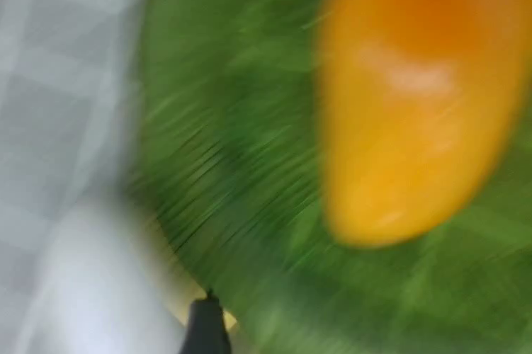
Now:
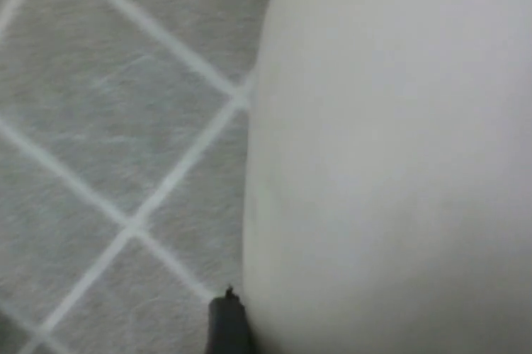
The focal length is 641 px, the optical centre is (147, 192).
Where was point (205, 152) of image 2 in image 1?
[29, 338]
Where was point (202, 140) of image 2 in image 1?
[26, 333]
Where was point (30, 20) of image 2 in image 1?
out of view
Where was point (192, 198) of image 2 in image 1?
out of view
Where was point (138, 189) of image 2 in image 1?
out of view
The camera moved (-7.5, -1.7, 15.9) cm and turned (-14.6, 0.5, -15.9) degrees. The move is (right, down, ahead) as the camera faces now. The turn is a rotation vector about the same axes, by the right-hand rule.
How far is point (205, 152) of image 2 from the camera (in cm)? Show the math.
Same point in image 1: (29, 338)
Lens distortion: small
Without the rotation = (29, 338) rotated by (14.6, -0.5, 15.9) degrees = (13, 137)
Disparity in x = 13 - 205 = -192 px
Pixels from centre = 13 - 147 = -134 px
Depth = (focal length · move right - pixels from centre · move ahead) / disparity = (641 · (-7.5) - (-134) · 15.9) / (-192) = (-4807.5 - (-2130.6)) / (-192) = -2676.9 / (-192) = 13.9 cm
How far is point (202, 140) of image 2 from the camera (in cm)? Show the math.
Same point in image 1: (26, 333)
Lens distortion: small
Without the rotation = (26, 333) rotated by (14.6, -0.5, 15.9) degrees = (11, 131)
Disparity in x = 11 - 202 = -191 px
Pixels from centre = 11 - 147 = -136 px
Depth = (focal length · move right - pixels from centre · move ahead) / disparity = (641 · (-7.5) - (-136) · 15.9) / (-191) = (-4807.5 - (-2162.4)) / (-191) = -2645.1 / (-191) = 13.8 cm
